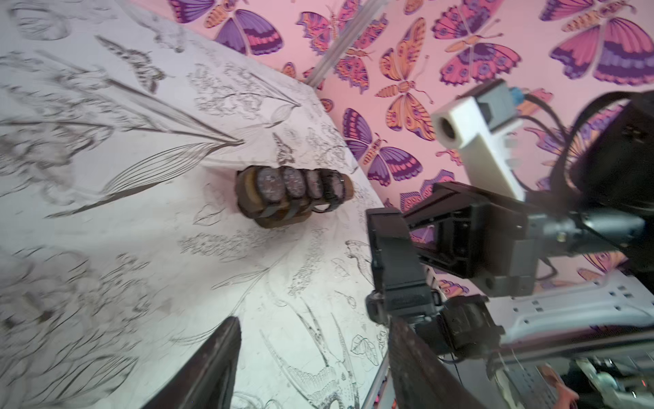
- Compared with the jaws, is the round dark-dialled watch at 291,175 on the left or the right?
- left
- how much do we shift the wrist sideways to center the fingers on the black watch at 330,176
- right by 0.021 metres
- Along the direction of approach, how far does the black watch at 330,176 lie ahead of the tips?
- 0.255 metres
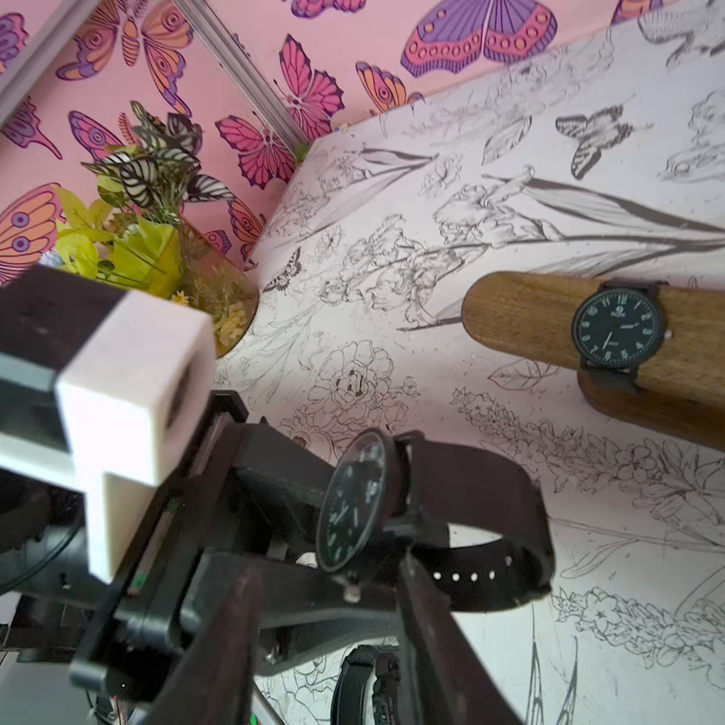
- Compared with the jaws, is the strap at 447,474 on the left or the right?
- right
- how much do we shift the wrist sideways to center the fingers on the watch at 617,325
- right by 0.150 metres
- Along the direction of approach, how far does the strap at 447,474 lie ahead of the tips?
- 0.020 metres
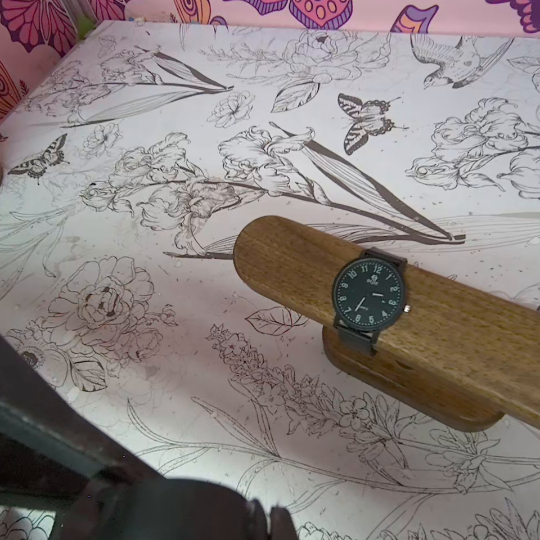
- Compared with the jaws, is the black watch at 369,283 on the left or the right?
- right
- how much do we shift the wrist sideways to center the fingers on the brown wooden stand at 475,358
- right by 0.109 metres
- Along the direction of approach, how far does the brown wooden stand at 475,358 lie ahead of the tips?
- 0.101 metres
